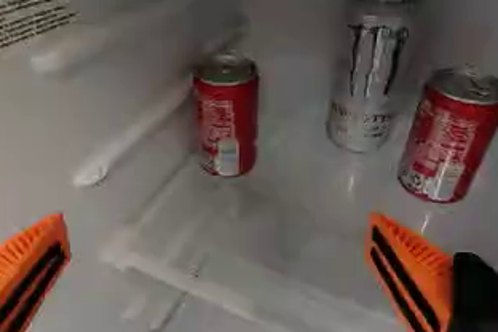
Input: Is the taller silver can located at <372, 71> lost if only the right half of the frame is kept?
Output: no
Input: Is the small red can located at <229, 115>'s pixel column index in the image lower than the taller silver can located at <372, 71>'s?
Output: yes
